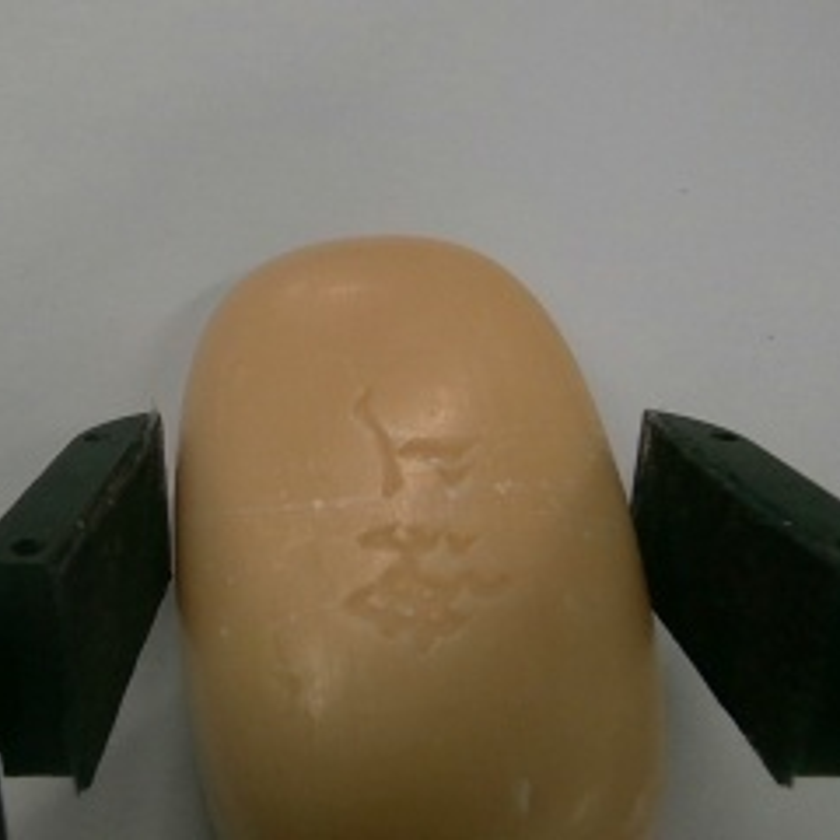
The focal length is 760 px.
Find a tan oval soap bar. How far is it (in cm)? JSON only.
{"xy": [414, 603], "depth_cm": 7.3}
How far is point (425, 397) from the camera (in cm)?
8.3
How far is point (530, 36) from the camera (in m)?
0.154
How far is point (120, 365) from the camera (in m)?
0.123
